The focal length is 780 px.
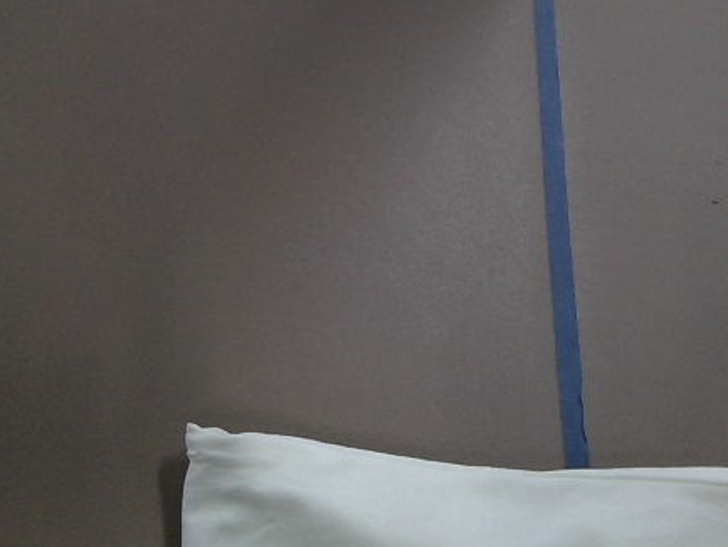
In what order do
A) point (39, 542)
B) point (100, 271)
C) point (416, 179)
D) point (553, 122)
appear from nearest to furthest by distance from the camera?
point (39, 542) → point (100, 271) → point (416, 179) → point (553, 122)

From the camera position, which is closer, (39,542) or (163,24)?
(39,542)

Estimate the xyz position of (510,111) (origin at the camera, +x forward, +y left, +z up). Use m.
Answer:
(0.343, -0.063, 0.069)

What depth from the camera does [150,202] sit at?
0.29m

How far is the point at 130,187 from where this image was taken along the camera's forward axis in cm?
29.2

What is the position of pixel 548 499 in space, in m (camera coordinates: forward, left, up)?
(0.268, -0.064, -0.078)

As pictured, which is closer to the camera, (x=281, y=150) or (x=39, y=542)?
(x=39, y=542)

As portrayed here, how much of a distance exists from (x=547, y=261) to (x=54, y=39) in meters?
0.21

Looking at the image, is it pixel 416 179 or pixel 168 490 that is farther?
pixel 416 179

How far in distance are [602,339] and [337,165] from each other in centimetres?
12.5

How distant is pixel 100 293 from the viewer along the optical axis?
274mm

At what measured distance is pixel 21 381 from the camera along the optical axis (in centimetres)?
25.7

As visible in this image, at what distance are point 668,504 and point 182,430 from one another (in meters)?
0.17

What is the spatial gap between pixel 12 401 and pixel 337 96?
17.2 cm

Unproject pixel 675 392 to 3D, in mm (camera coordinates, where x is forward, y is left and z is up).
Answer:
(307, -121, -47)

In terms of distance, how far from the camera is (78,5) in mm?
319

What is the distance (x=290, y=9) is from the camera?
33.9 cm

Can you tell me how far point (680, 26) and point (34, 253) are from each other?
310 mm

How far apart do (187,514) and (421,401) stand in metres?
0.09

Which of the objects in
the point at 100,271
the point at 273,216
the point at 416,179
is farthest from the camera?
the point at 416,179

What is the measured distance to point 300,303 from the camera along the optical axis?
288mm

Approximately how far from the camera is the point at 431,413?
0.28 metres

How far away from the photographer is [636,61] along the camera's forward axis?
0.37 meters
